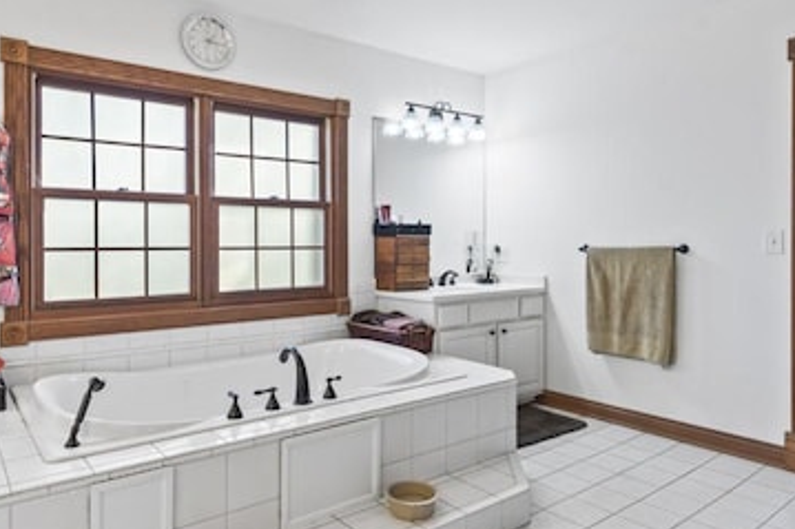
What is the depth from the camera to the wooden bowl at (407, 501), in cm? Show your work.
Edges: (385, 501), (436, 501)
Real size across the line of sight ≈ 20.3 cm
Apparent size = 436 - 385 = 51 px
Focal length ≈ 590 px
Depth = focal length · real size / apparent size = 590 · 20.3 / 51 = 234.8 cm
